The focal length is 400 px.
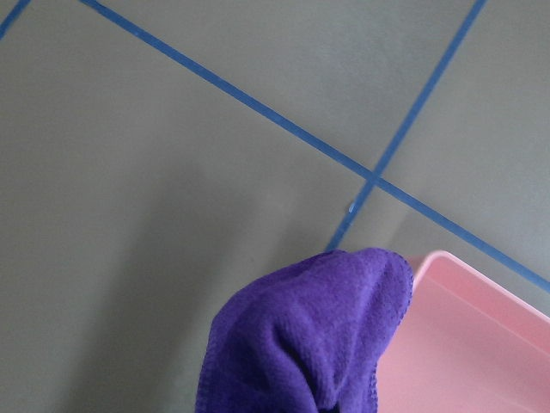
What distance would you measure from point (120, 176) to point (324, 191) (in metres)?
0.21

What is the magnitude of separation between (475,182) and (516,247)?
82 millimetres

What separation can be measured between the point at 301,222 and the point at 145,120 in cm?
19.1

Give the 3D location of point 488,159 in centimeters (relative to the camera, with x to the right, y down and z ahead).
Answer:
(23.1, -4.9, 43.1)

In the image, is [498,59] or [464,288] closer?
[464,288]

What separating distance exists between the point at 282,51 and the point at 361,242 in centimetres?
21.8

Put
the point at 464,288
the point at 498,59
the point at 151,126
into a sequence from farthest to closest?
the point at 498,59 → the point at 151,126 → the point at 464,288

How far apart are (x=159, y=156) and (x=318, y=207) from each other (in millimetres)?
172

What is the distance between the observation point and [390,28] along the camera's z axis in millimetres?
431

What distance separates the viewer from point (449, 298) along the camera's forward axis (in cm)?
41.5

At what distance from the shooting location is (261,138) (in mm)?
415

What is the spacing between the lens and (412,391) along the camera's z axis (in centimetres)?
40.6

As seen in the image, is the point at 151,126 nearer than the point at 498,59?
Yes

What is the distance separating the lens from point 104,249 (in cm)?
39.4

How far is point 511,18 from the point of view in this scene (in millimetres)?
441

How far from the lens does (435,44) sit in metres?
0.43

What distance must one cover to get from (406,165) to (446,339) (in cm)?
18.6

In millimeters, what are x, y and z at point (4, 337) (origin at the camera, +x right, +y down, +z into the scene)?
(-264, 129, 384)

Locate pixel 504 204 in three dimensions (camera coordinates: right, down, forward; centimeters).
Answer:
(24.7, -0.1, 42.9)

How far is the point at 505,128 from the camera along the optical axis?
1.424ft

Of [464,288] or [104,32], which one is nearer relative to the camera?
[464,288]

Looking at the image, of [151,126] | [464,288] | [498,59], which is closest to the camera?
[464,288]

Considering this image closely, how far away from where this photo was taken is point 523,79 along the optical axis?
43.8 cm
